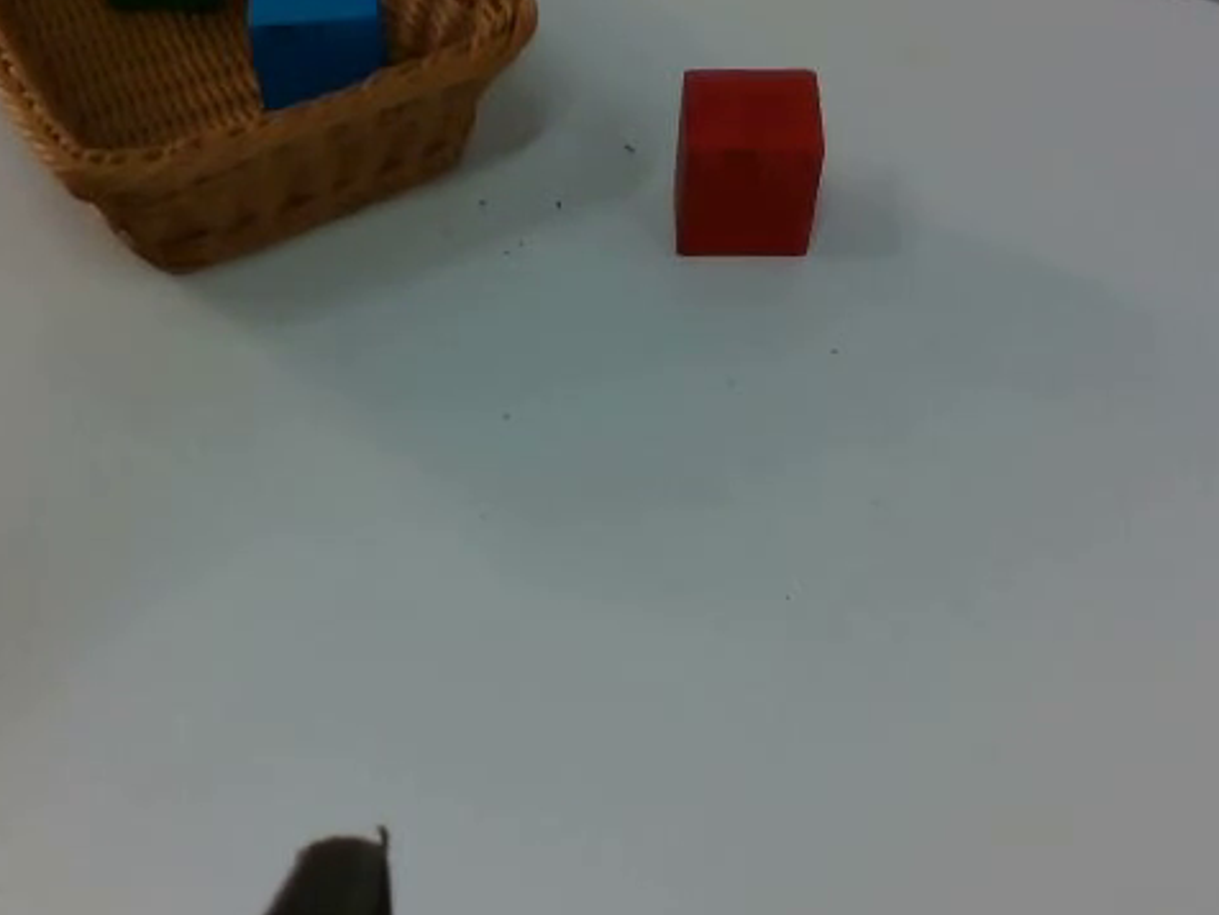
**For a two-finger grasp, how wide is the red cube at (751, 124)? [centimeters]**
Around 5.0cm, I'd say.

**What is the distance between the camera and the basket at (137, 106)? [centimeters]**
I'd estimate 65.3cm.

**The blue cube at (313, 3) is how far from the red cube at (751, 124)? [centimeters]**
The distance is about 17.3cm.

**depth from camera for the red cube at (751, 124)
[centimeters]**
Close to 56.1cm.

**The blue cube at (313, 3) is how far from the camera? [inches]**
It's roughly 23.5in from the lens.

